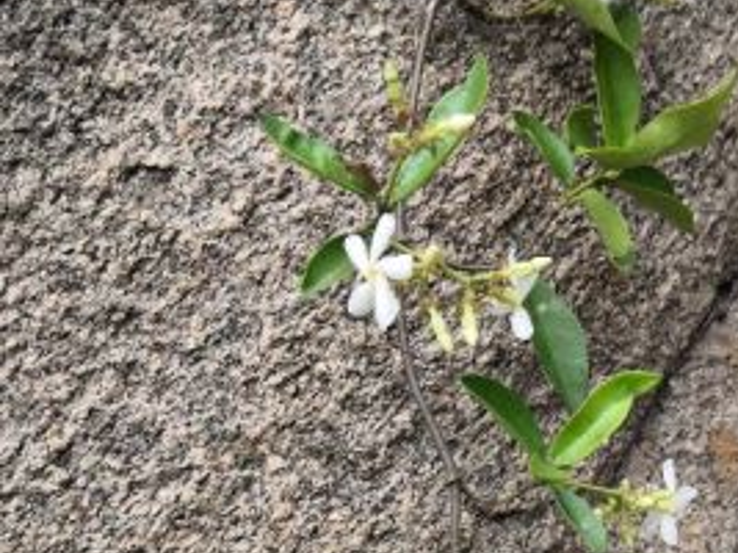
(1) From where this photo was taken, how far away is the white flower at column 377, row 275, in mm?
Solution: 607mm
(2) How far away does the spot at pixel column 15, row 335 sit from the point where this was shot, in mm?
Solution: 638mm
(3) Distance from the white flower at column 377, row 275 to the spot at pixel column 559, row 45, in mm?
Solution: 108mm
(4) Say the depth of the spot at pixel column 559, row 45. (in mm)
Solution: 681mm
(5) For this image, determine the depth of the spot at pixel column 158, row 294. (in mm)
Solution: 648mm
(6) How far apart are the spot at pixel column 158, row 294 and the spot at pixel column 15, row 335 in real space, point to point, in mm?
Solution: 36mm
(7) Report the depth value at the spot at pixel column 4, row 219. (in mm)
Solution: 633mm
